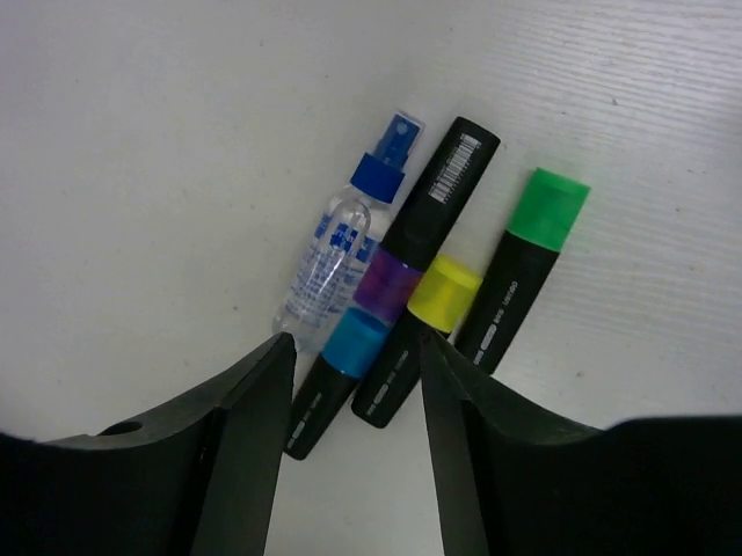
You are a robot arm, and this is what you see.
the yellow cap left or right of hand = right
gap fingertips the blue-capped bottle (m) = 0.097
